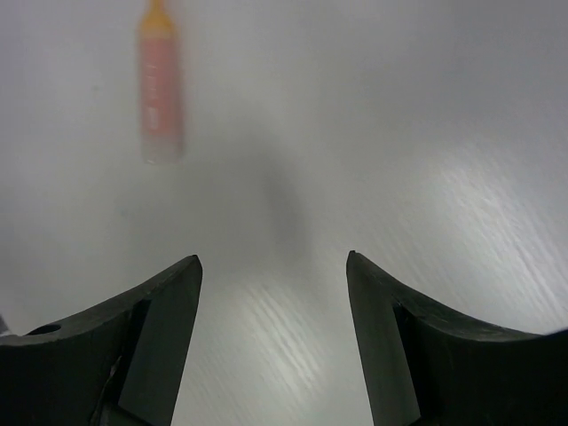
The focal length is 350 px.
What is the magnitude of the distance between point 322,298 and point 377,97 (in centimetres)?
12.0

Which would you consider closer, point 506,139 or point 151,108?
point 506,139

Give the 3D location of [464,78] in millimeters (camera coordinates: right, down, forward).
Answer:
(94, -72, 183)

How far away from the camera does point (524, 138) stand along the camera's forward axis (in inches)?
7.13

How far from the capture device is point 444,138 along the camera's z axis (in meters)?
0.189

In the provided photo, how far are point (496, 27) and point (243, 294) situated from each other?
20.3 centimetres

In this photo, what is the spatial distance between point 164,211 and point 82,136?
2.98 inches

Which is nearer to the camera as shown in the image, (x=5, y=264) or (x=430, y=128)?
(x=430, y=128)

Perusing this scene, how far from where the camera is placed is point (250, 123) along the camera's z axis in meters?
0.208

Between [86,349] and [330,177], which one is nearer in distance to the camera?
[86,349]

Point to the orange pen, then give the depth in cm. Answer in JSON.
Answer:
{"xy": [161, 89], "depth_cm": 21.2}

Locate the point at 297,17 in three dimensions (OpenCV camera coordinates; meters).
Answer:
(0.007, -0.111, 0.196)

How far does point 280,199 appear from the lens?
0.210 metres

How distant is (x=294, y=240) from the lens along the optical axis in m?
0.211

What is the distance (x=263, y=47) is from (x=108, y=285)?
18.5 centimetres

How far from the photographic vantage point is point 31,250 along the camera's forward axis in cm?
24.9

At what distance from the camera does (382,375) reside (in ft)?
0.314

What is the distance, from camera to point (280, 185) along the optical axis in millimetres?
209
